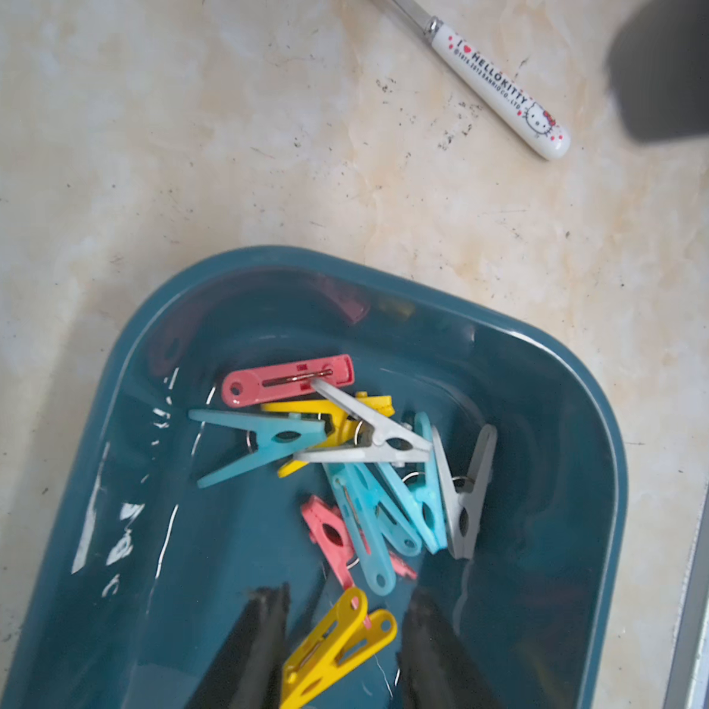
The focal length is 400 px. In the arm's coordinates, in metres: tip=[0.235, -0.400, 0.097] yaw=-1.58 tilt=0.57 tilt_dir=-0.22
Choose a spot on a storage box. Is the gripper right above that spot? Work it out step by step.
Storage box: pixel (548, 396)
Where the gripper would land: (305, 517)
Offset right in the image ~ 0.082 m
Offset up in the image ~ 0.046 m
Image right, in the arm's axes = (cos(yaw), sin(yaw)) = (cos(-1.58), sin(-1.58)) = (-0.009, -1.000)
Image up, in the arm's axes = (-sin(yaw), cos(yaw)) = (1.000, -0.009)
Move = offset right * image right + offset up * image up = 0.082 * (-0.009, -1.000) + 0.046 * (1.000, -0.009) = (0.045, -0.082) m
New position = tip + move = (0.235, -0.400) + (0.045, -0.082) = (0.280, -0.482) m
Length of the move = sqrt(0.045**2 + (-0.082)**2) = 0.094 m
Lined up (within 0.02 m)? 0.094 >= 0.02, so no
